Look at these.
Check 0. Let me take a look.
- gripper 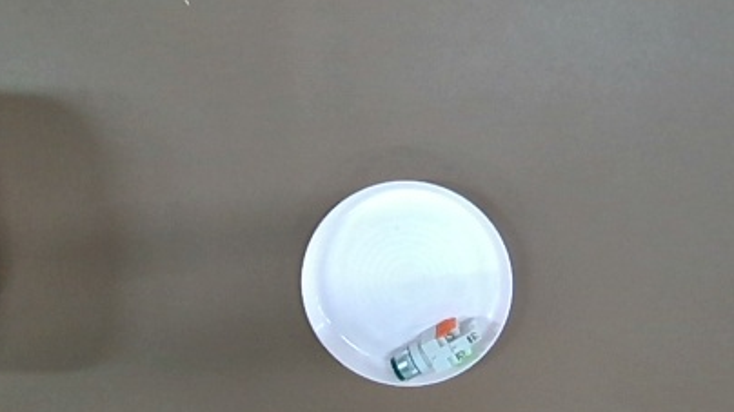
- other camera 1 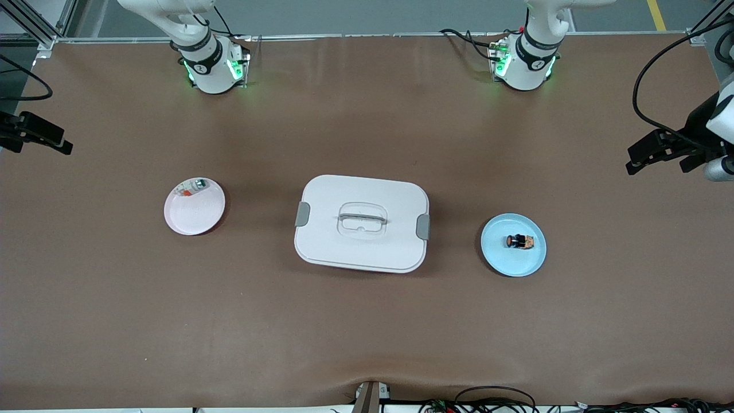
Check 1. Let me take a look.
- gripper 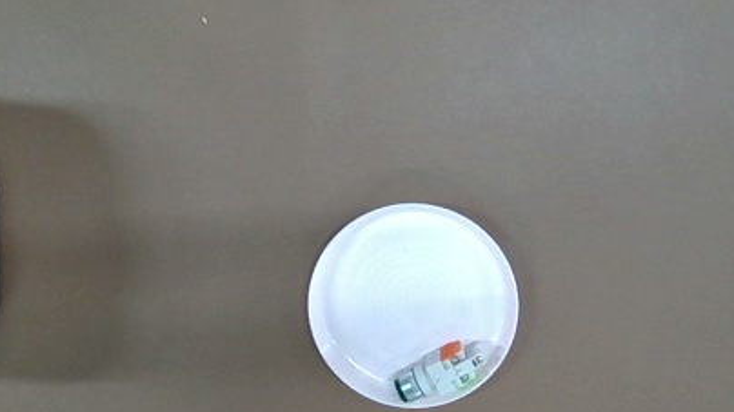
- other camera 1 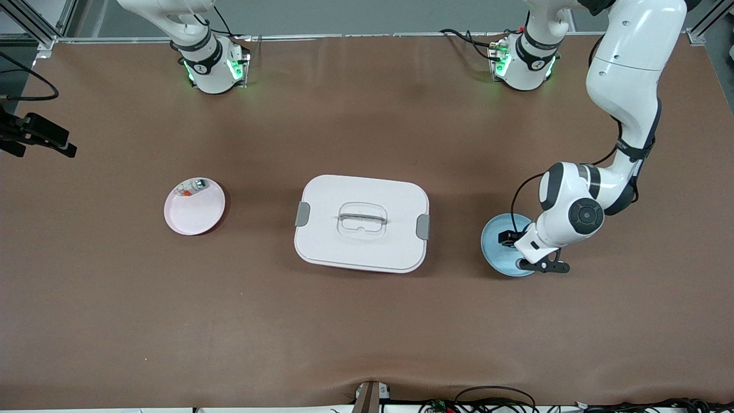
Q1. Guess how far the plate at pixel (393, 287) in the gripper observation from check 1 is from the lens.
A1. About 0.63 m

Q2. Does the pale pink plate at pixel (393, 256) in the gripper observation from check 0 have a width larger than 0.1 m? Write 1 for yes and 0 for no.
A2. 1

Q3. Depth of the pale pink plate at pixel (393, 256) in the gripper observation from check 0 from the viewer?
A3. About 0.62 m

